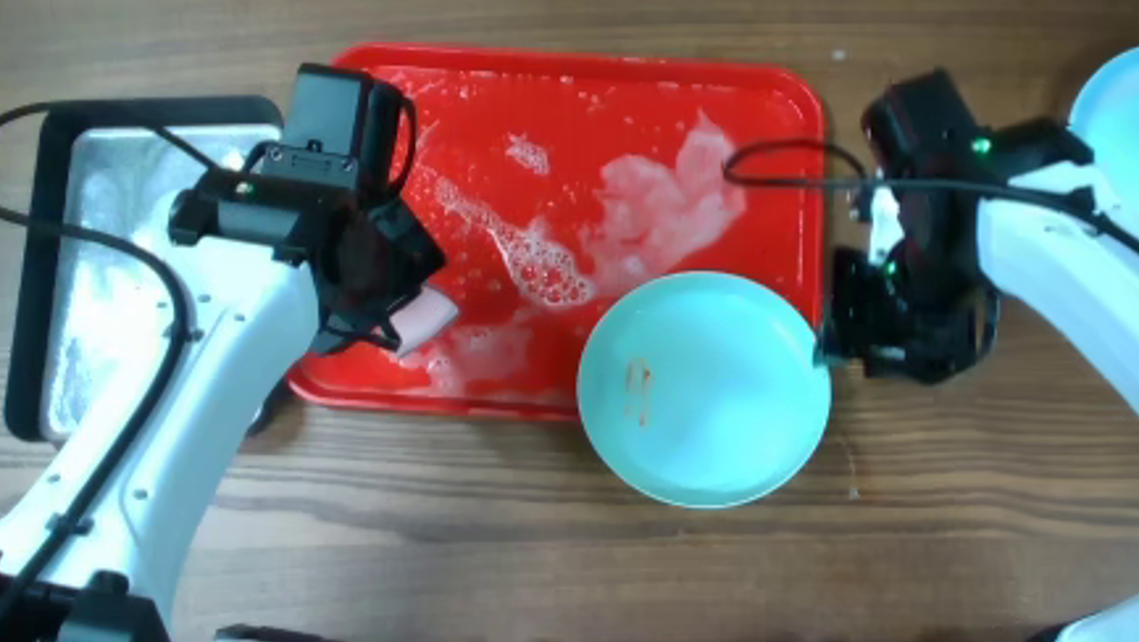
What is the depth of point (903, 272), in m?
0.737
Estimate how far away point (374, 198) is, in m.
0.751
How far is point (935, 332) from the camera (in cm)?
75.6
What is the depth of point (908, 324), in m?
0.750
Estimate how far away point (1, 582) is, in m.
0.421
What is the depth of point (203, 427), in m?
0.481
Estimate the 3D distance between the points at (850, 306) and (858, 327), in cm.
1.5
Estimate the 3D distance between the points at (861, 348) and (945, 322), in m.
0.057
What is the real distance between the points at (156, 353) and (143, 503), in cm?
7.4
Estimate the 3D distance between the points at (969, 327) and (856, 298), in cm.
8.1
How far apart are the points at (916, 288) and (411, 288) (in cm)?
30.9
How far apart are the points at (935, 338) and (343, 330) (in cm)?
37.3
